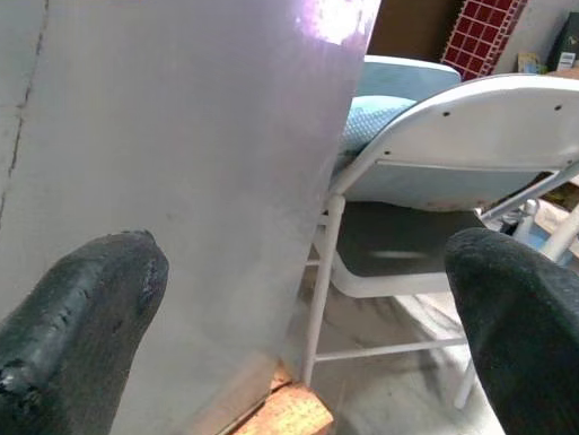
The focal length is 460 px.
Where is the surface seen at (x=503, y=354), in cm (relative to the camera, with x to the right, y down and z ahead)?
(3.7, 2.4, 8.0)

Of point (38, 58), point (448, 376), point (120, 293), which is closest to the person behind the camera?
point (120, 293)

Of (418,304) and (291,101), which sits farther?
(418,304)

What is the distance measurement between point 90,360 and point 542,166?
823 millimetres

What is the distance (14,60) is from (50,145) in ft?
0.16

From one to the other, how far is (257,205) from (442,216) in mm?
554

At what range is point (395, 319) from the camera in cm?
114.3

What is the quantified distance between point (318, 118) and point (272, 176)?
0.07 metres

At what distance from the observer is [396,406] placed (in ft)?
3.13

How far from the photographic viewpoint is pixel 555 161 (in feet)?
2.44

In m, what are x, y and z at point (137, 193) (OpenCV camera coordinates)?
(-0.105, -0.016, 0.308)

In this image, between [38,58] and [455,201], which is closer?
[38,58]

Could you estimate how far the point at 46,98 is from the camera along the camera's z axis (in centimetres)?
22.8

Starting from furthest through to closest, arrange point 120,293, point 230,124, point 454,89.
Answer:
point 454,89 > point 230,124 > point 120,293

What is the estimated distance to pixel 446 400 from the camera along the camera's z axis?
99.4 centimetres

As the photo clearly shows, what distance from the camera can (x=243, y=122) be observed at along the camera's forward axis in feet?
1.17

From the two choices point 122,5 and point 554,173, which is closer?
point 122,5

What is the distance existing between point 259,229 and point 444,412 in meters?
0.74

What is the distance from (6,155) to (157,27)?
109 mm

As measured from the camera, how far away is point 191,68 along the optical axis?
0.954 feet

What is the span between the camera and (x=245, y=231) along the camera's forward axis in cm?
43.7

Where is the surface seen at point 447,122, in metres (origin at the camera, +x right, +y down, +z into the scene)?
(0.197, -0.118, 0.576)

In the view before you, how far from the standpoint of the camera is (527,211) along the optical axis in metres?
0.89
